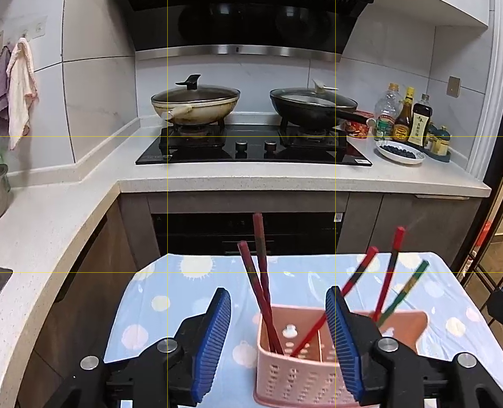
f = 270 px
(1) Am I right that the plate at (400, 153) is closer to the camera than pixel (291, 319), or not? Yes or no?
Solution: no
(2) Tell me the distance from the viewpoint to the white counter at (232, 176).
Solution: 72.6 cm
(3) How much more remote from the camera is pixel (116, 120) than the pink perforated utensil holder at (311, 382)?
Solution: 73.1 cm
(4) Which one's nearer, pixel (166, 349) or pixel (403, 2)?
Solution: pixel (166, 349)
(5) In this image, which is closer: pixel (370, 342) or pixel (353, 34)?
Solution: pixel (370, 342)
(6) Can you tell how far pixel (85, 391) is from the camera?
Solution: 5.4 cm
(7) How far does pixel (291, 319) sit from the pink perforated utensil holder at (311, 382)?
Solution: 7.2 cm
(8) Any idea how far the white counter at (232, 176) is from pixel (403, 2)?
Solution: 103.6 cm
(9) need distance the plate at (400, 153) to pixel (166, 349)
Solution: 106.4 cm
